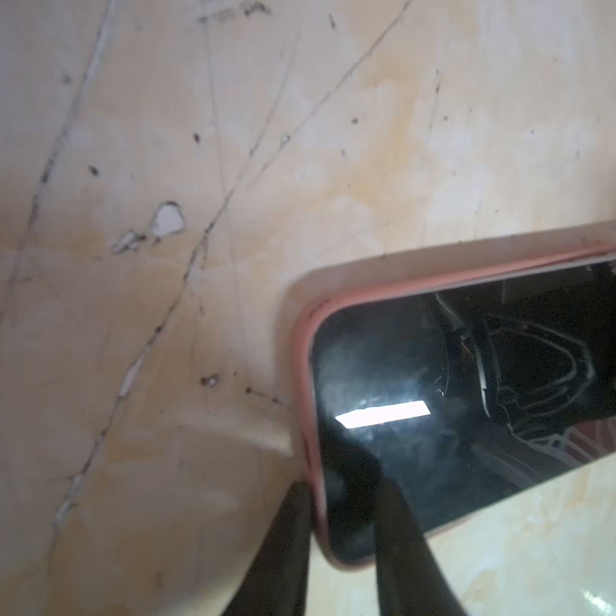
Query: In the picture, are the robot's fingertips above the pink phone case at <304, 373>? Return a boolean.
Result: False
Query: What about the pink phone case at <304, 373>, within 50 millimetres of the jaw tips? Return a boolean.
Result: True
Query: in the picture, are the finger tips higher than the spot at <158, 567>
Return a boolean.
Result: True
